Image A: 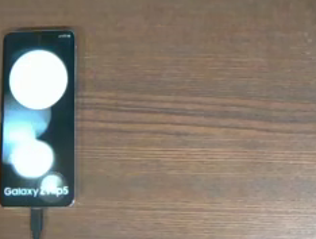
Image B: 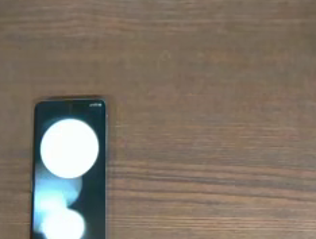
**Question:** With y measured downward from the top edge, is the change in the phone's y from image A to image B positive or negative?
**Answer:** Positive

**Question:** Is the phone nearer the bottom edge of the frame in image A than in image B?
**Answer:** No

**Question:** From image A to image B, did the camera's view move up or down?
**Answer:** Up

